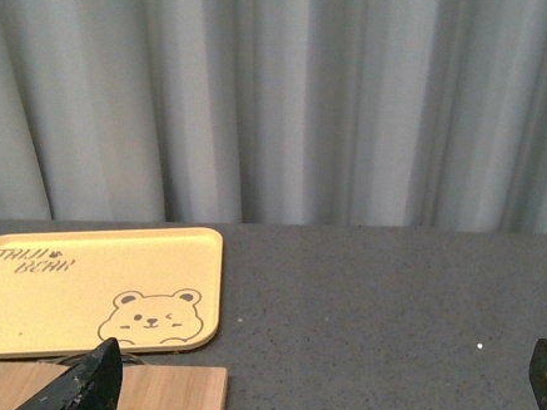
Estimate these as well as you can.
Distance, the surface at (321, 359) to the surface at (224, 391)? 10.1 cm
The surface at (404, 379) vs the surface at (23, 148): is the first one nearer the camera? Yes
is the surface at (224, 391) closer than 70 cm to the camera Yes
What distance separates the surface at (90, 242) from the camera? 65.9 cm
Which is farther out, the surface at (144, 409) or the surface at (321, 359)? The surface at (321, 359)
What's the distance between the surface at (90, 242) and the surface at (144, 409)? 32.2 cm
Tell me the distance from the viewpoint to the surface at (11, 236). 66.0 cm
